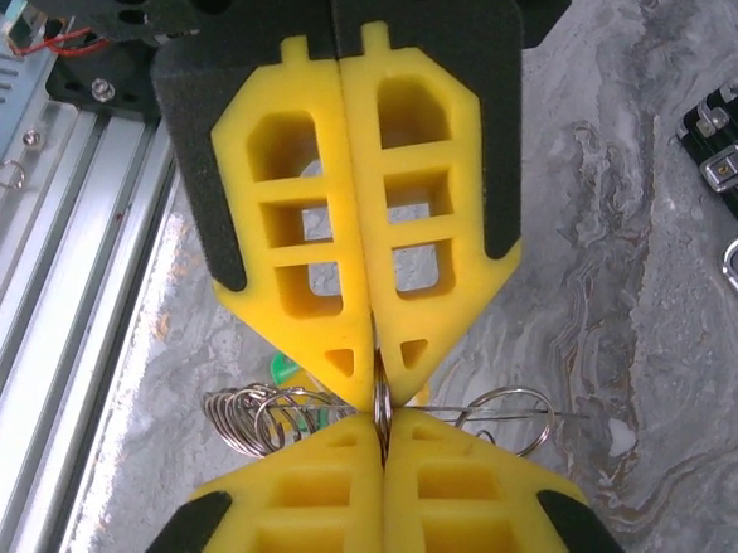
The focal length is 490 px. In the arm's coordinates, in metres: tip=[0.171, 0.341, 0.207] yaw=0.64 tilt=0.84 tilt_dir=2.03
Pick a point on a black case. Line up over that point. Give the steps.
Black case: at (731, 131)
Spot straight below the gripper: (313, 445)
Offset right in the image: about 0.274 m
Offset up in the image: about 0.197 m
Image right, in the arm's axes = (cos(yaw), sin(yaw)) = (cos(0.64), sin(0.64)) = (0.802, 0.597)
Image up, in the arm's axes = (-sin(yaw), cos(yaw)) = (-0.597, 0.802)
Move = offset right * image right + offset up * image up = 0.274 * (0.802, 0.597) + 0.197 * (-0.597, 0.802) = (0.102, 0.322) m
Goal = tip + move = (0.171, 0.341) + (0.102, 0.322) = (0.273, 0.663) m
Length of the move = sqrt(0.102^2 + 0.322^2) = 0.338 m
Lined up already (within 0.02 m)? 0.338 >= 0.02, so no
